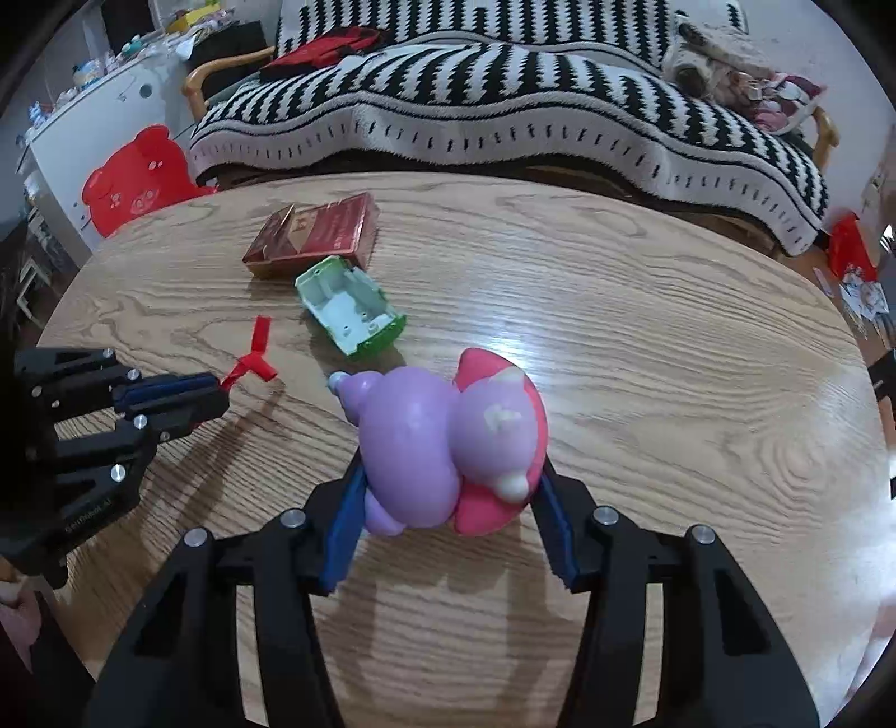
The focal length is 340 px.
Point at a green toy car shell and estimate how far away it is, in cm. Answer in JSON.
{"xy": [349, 313], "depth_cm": 16.8}
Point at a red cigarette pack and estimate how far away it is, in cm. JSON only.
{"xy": [313, 236], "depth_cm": 20.0}
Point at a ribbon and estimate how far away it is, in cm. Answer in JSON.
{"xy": [255, 364], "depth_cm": 15.3}
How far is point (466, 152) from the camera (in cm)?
55.4
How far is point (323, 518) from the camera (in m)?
0.077
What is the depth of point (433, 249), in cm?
21.7
